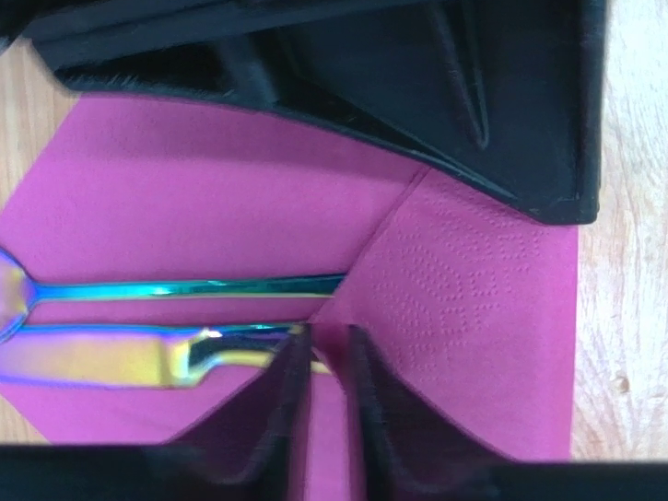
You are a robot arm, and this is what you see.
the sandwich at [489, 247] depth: No sandwich in view.
